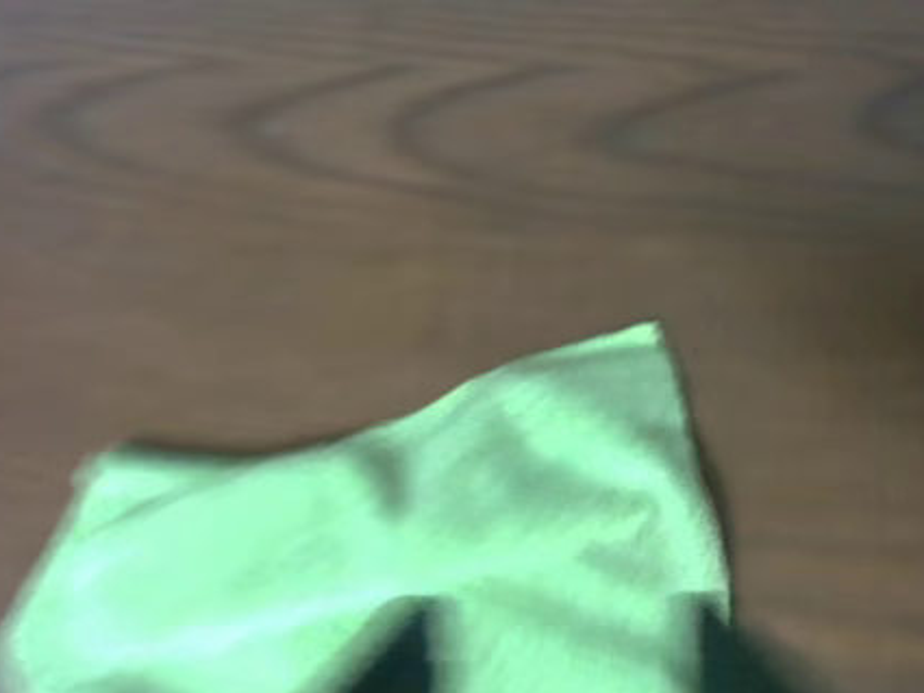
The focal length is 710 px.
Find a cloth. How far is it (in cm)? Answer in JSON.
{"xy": [509, 507], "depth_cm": 31.7}
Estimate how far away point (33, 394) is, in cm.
35.4
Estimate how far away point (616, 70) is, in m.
0.37
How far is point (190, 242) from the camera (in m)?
0.37
